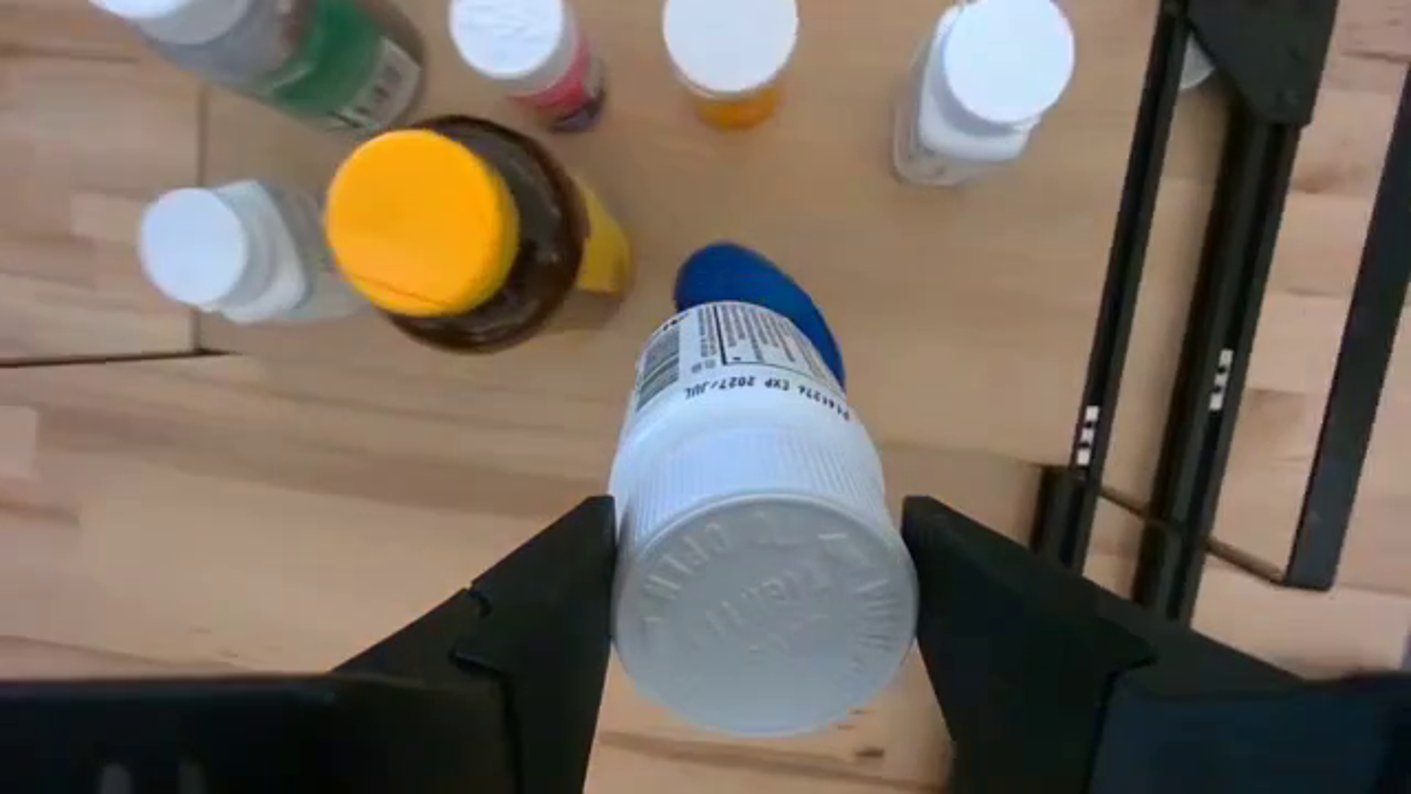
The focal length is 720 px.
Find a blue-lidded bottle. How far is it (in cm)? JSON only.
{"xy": [741, 272], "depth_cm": 22.8}
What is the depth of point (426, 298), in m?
0.187
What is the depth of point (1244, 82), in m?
0.306
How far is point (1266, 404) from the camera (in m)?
0.343
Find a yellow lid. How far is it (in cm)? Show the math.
Pixel: (424, 221)
Endpoints: (327, 223), (516, 223)
Size in the image = 516 - 327 = 189 px
True size ≈ 4.9 cm
Depth = focal length * true size / size in the image = 720 * 4.9 / 189 = 18.7 cm
